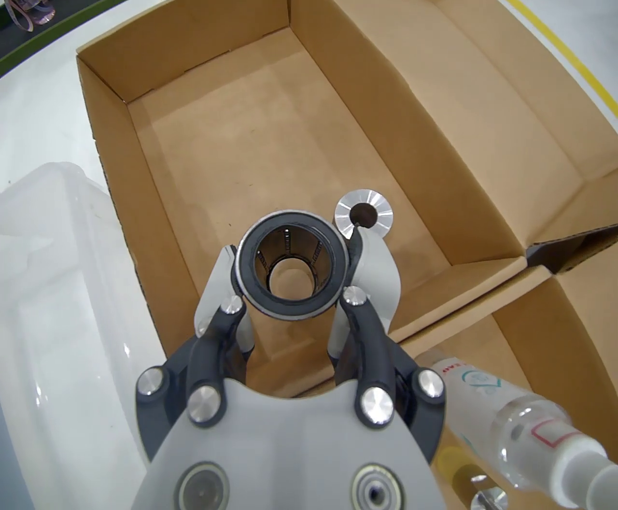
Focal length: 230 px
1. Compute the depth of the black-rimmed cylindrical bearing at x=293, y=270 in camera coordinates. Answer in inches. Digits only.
7.8
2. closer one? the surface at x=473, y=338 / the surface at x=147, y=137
surface at x=473, y=338
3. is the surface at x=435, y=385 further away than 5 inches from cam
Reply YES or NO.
NO
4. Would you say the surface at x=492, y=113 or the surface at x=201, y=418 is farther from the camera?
surface at x=492, y=113
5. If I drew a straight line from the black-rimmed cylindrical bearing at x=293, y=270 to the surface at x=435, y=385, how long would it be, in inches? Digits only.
5.5
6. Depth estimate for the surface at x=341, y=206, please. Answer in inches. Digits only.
6.0
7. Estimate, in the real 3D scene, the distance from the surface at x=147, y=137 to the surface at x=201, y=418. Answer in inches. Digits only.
10.6
